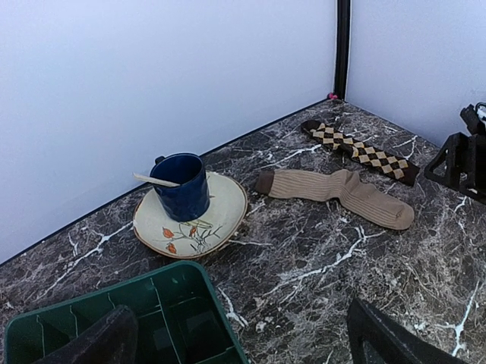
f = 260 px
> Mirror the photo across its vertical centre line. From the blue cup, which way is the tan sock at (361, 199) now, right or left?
left
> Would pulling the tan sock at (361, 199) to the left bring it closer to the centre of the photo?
yes
